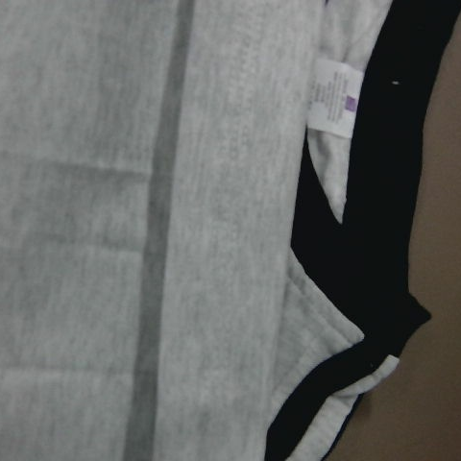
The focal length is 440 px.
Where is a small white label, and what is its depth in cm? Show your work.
Location: (333, 96)
Endpoints: (327, 133), (341, 62)
Size in the image = sqrt((341 - 327)^2 + (133 - 62)^2) = 72 px
Real size ≈ 2.5 cm
Depth = focal length * real size / size in the image = 440 * 2.5 / 72 = 15.3 cm
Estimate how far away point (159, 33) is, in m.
0.14
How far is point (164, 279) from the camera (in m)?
0.14
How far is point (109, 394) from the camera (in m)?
0.14
